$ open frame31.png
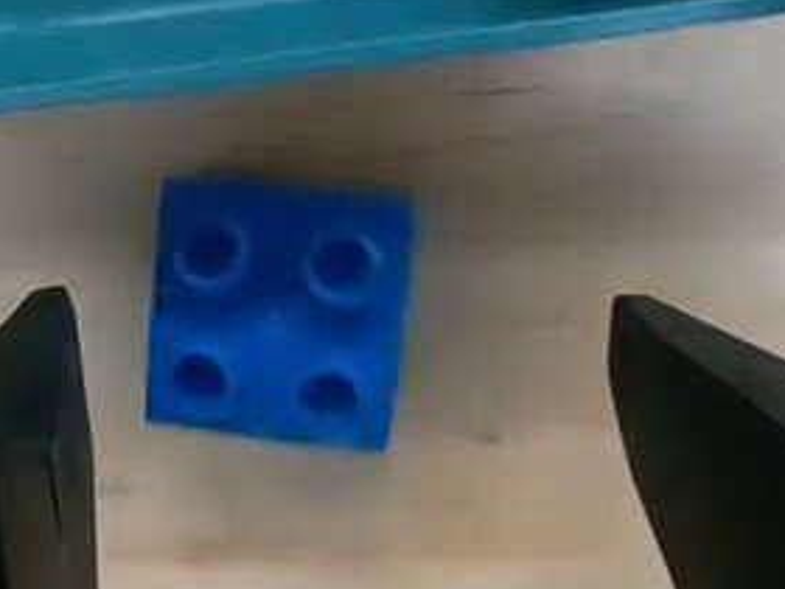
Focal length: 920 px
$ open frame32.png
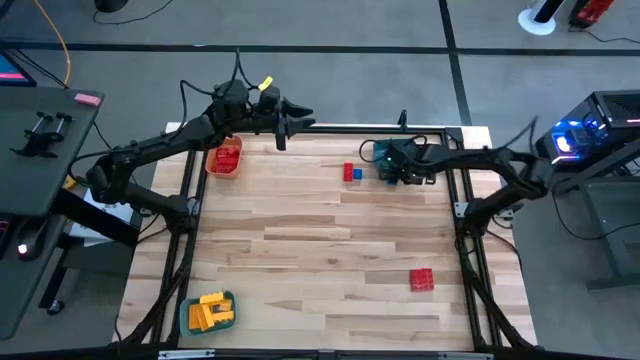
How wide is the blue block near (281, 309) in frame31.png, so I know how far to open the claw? 0.033 m.
